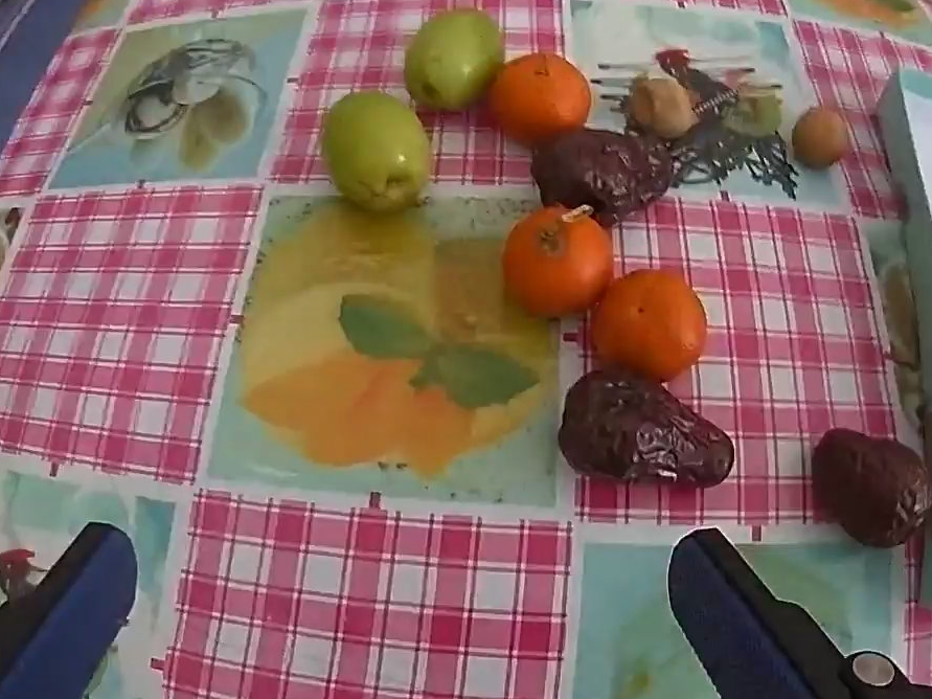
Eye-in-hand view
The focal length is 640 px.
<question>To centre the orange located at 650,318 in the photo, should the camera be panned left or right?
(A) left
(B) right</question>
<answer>(B) right</answer>
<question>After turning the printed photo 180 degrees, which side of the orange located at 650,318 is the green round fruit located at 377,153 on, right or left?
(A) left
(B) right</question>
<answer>(B) right</answer>
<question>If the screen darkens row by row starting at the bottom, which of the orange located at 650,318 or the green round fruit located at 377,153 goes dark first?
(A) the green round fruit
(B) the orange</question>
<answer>(B) the orange</answer>
